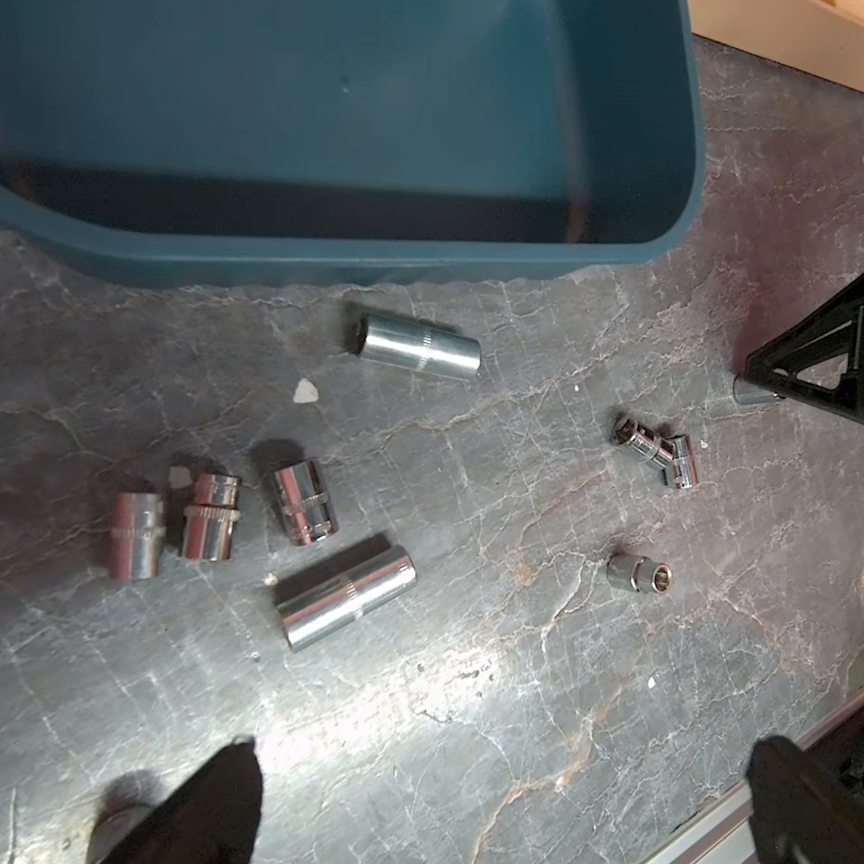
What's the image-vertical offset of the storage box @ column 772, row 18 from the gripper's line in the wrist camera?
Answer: 6.2in up
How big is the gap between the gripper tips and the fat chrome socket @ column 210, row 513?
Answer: 4.8in
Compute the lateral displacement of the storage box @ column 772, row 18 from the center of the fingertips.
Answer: 6.0in right
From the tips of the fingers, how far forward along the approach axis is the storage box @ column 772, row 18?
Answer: 12.5in
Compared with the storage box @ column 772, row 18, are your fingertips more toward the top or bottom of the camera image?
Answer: bottom
